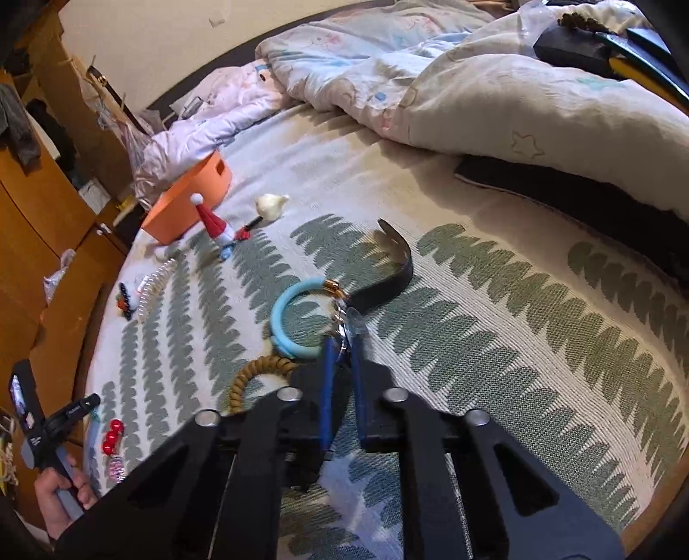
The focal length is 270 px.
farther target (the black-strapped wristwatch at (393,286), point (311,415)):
the black-strapped wristwatch at (393,286)
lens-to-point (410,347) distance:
14.7 cm
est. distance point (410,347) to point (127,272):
59.4 cm
